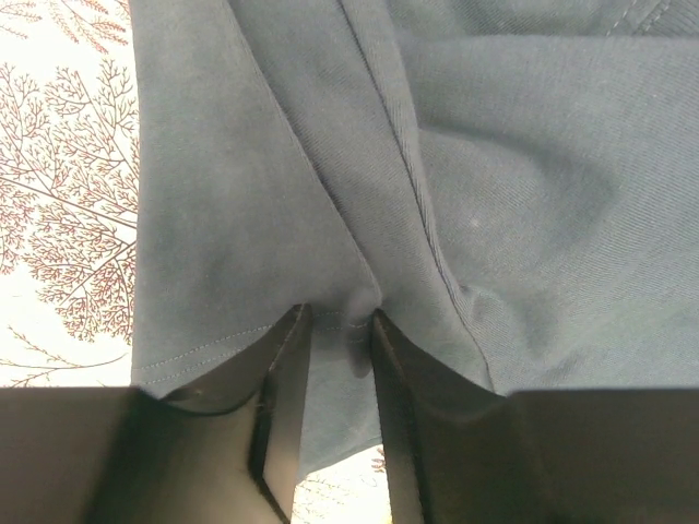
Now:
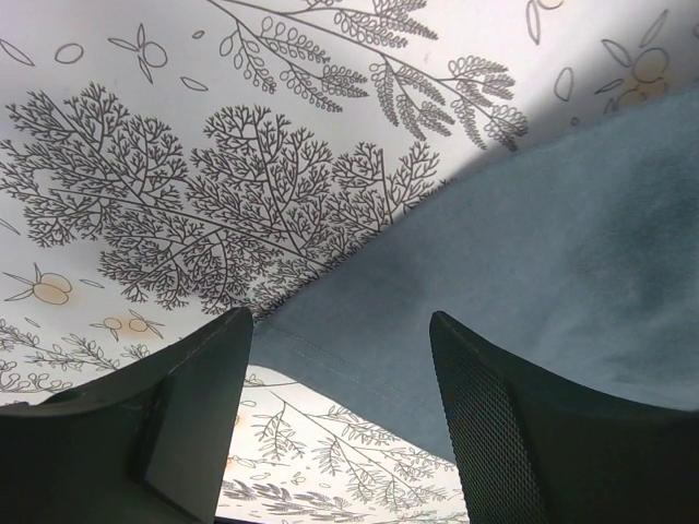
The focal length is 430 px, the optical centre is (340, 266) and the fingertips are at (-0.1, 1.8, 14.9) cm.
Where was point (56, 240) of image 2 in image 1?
out of view
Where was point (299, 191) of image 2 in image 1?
[27, 126]
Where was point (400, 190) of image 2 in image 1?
[110, 111]
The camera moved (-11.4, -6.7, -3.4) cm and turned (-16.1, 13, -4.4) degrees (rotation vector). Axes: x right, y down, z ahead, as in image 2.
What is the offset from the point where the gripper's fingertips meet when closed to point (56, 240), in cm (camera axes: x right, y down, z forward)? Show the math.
In image 1: out of view, so can't triangulate
Depth: about 13.4 cm
Right of the camera: about -9.0 cm
Down from the camera: about -0.8 cm
From the fingertips = (right, down, depth) - fingertips = (-9.0, -0.8, 13.4) - (-0.1, 1.8, 14.9) = (-8.9, -2.6, -1.5) cm
Would closing now pinch that exact spot? no
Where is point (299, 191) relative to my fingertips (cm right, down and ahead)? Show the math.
In image 1: (27, 126)
Lens distortion: small
Without the rotation = (27, 126) rotated by (16.1, -13, 4.4) degrees = (-219, -131)
Shift in x = -219 - 299 = -518 px
Pixels from centre = -219 - 340 = -559 px
Depth = (focal length * move right - pixels from centre * move ahead) / shift = (430 * (-11.4) - (-559) * (-3.4)) / (-518) = (-4902 - 1900.6) / (-518) = -6802.6 / (-518) = 13.1 cm
Right of the camera = (x - centre x) * depth / focal length = (299 - 340) * 13.1 / 430 = -1.2 cm
Down from the camera = (y - centre y) * depth / focal length = (191 - 266) * 13.1 / 430 = -2.3 cm
From the fingertips = (right, down, depth) - fingertips = (-1.2, -2.3, 13.1) - (-0.1, 1.8, 14.9) = (-1.1, -4.1, -1.8) cm
Would closing now pinch that exact spot? no
